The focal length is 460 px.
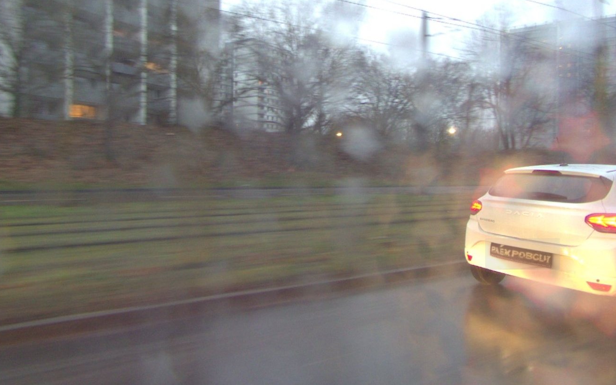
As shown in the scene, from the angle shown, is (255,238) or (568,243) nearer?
(568,243)

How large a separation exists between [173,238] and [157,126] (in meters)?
23.5

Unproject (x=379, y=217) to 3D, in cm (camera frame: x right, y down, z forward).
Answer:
(168, 56, 1132)

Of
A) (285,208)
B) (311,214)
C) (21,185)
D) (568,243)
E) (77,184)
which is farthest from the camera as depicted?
(77,184)

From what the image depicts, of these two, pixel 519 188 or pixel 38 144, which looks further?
pixel 38 144

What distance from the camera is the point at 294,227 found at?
9.09 meters

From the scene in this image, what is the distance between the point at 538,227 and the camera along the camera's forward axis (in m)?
4.50

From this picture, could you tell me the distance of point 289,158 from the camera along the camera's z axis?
31468mm

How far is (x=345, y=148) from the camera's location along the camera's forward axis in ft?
119

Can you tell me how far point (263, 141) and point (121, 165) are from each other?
11162mm

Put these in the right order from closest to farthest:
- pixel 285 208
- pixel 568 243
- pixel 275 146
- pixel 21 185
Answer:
pixel 568 243
pixel 285 208
pixel 21 185
pixel 275 146

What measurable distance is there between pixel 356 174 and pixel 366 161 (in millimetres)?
2873

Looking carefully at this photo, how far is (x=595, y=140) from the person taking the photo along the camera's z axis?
37.6ft

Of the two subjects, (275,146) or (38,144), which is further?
(275,146)

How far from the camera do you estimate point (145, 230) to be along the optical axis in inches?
327

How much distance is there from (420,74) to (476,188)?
18.0 meters

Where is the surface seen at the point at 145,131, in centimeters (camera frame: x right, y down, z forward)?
(-1018, -365, 2798)

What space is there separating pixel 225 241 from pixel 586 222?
4.92 meters

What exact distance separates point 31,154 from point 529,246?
77.8ft

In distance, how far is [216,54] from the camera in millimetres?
5460

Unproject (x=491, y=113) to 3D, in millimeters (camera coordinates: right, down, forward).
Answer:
(9428, -4001, 24972)

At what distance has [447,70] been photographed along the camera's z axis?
37.8 meters

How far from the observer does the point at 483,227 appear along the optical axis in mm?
4828
